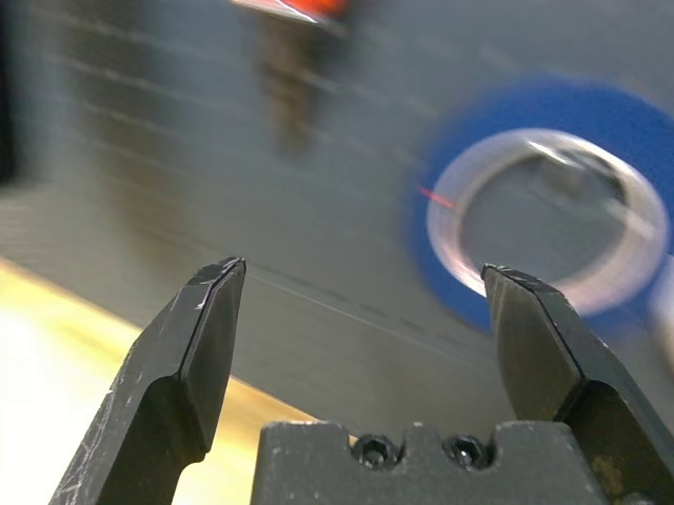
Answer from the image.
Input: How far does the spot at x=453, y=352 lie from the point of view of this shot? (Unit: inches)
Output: 9.6 in
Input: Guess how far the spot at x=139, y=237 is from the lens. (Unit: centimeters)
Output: 32.3 cm
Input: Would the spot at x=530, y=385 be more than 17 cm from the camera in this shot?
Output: no
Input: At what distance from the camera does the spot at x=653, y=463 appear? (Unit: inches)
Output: 2.5 in
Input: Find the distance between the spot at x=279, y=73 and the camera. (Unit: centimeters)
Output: 20.5 cm
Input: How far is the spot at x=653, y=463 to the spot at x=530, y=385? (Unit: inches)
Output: 1.2 in
